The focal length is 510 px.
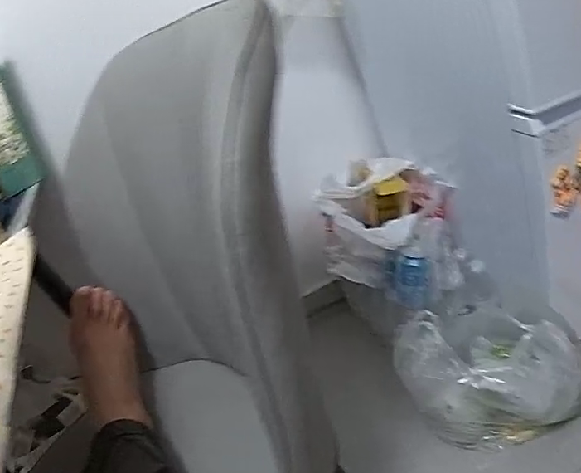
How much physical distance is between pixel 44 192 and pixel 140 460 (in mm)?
749

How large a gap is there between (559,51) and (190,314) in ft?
2.301

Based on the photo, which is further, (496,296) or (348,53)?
(348,53)

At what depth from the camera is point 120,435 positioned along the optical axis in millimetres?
544

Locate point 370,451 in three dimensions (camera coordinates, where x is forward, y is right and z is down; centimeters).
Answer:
(98.0, 16.5, 44.3)

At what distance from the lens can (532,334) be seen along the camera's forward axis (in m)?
0.770

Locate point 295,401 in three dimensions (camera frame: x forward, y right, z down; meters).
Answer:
(0.442, 0.004, 0.148)

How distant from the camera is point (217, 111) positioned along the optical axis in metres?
0.392

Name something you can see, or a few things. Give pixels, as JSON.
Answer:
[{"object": "grey chair", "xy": [210, 260]}]

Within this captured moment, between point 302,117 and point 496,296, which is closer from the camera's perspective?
point 496,296

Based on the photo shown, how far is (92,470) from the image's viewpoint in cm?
52.7

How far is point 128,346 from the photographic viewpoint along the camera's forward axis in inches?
26.32

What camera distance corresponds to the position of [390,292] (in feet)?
3.333

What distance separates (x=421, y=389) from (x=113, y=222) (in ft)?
2.035

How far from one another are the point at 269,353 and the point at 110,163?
15.82 inches

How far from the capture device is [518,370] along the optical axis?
784 mm

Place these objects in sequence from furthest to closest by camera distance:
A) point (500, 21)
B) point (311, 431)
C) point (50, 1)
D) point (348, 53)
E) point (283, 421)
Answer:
1. point (348, 53)
2. point (50, 1)
3. point (500, 21)
4. point (311, 431)
5. point (283, 421)

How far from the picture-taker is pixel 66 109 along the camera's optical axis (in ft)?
3.296
